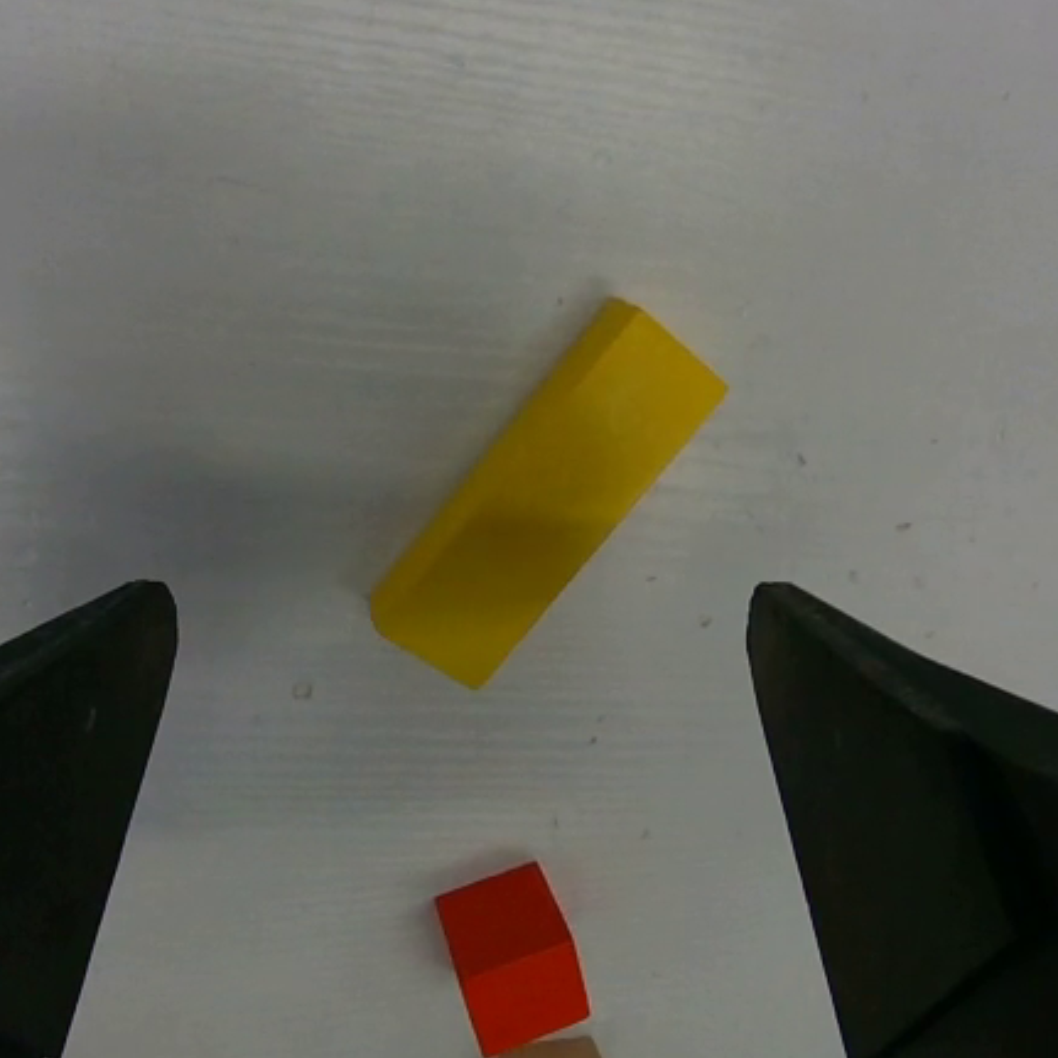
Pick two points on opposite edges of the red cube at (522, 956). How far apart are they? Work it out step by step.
Physical size: about 2.5 cm
Edge pixels: (457, 978), (574, 939)
Size in pixels = sqrt((574 - 457)^2 + (978 - 939)^2) = 123 px
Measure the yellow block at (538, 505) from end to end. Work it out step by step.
Physical size: about 7.5 cm
Edge pixels: (416, 657), (674, 338)
Size in pixels = sqrt((674 - 416)^2 + (657 - 338)^2) = 410 px
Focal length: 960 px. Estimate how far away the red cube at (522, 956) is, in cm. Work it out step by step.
Depth = focal length * physical size / size in pixels = 960 * 2.5 / 123 = 19.5 cm
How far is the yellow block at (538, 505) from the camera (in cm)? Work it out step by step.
Depth = focal length * physical size / size in pixels = 960 * 7.5 / 410 = 17.6 cm
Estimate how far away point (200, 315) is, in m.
0.159
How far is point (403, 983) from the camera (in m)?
0.220
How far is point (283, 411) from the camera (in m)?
0.168
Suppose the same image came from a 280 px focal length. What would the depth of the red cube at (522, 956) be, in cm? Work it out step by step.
Depth = focal length * physical size / size in pixels = 280 * 2.5 / 123 = 5.7 cm
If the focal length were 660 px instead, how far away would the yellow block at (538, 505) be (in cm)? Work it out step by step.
Depth = focal length * physical size / size in pixels = 660 * 7.5 / 410 = 12.1 cm
